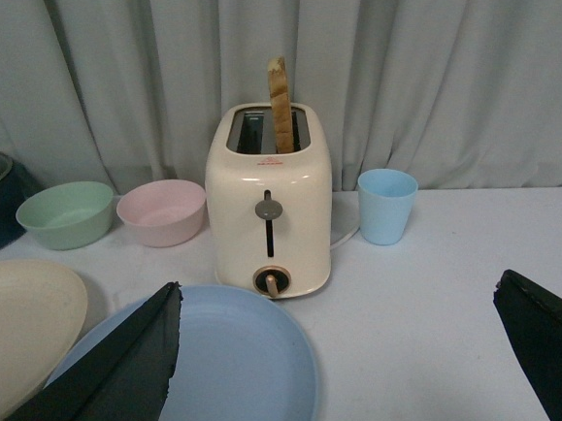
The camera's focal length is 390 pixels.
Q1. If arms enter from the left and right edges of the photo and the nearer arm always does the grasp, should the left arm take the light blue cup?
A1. No

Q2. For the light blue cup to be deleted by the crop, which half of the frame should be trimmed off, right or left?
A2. Right

